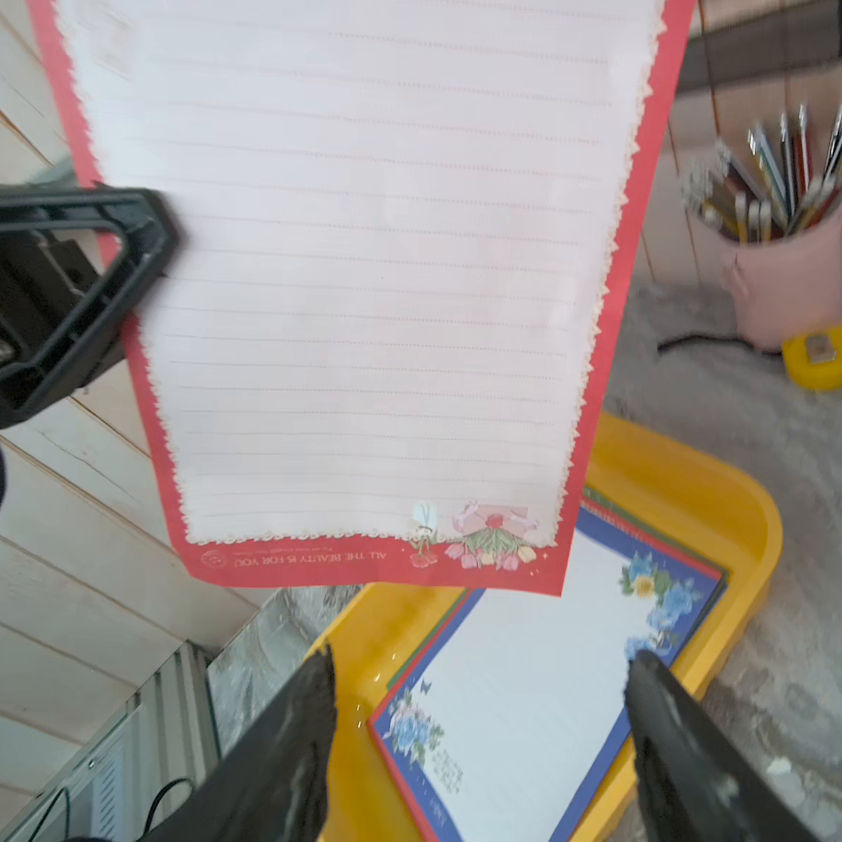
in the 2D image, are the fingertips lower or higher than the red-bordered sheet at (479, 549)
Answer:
lower
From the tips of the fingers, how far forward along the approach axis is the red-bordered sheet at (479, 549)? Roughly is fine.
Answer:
about 9 cm
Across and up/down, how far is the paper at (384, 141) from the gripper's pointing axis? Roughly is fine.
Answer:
left by 3 cm, up by 9 cm
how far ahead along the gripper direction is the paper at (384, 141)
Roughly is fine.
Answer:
about 9 cm
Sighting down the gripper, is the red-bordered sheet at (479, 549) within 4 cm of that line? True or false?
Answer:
false
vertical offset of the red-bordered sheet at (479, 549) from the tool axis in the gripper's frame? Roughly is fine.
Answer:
down by 5 cm
